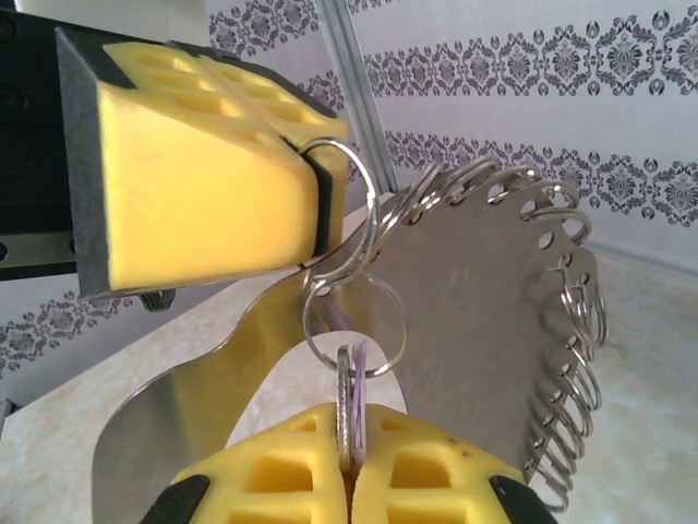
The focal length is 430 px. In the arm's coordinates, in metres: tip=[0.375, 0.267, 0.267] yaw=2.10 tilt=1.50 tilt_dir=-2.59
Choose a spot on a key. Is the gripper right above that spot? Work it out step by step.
Key: at (345, 409)
Going straight down, the gripper lands at: (352, 428)
Offset right in the image ≈ 0.005 m
Offset up in the image ≈ -0.012 m, ignoring height (the point only appears above the landing spot because of the viewpoint)
Image right, in the arm's axes = (cos(yaw), sin(yaw)) = (cos(2.10), sin(2.10)) = (-0.505, 0.863)
Image up, in the arm's axes = (-sin(yaw), cos(yaw)) = (-0.863, -0.505)
Move = offset right × image right + offset up × image up = 0.005 × (-0.505, 0.863) + (-0.012) × (-0.863, -0.505) = (0.008, 0.010) m
Target = tip + move = (0.375, 0.267) + (0.008, 0.010) = (0.383, 0.277) m
Length of the move = √(0.008² + 0.010²) = 0.013 m
Lined up (within 0.02 m)? 0.013 < 0.02, so yes
